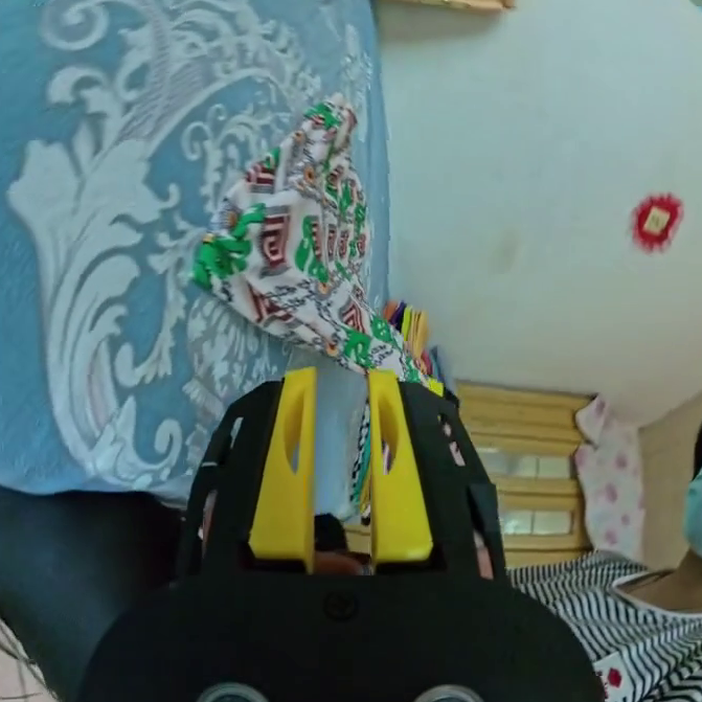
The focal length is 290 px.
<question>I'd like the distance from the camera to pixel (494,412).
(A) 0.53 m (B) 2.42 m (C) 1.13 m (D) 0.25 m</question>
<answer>(B) 2.42 m</answer>
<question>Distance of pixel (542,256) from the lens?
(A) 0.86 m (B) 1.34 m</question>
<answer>(B) 1.34 m</answer>
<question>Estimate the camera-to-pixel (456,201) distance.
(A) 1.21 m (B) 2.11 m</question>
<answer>(A) 1.21 m</answer>
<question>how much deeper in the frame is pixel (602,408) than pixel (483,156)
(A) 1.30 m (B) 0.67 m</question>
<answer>(A) 1.30 m</answer>
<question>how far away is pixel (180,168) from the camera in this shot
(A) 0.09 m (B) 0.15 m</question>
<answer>(B) 0.15 m</answer>
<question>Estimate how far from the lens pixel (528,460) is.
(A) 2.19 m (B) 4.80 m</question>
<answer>(A) 2.19 m</answer>
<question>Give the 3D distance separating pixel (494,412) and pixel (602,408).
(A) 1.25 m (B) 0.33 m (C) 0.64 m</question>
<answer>(A) 1.25 m</answer>
